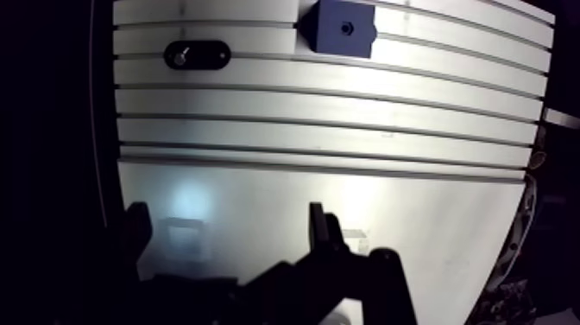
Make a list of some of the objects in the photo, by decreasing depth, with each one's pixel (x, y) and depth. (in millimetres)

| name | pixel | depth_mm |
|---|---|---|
| black oval plate | [200, 54] | 460 |
| dark blue box | [332, 27] | 397 |

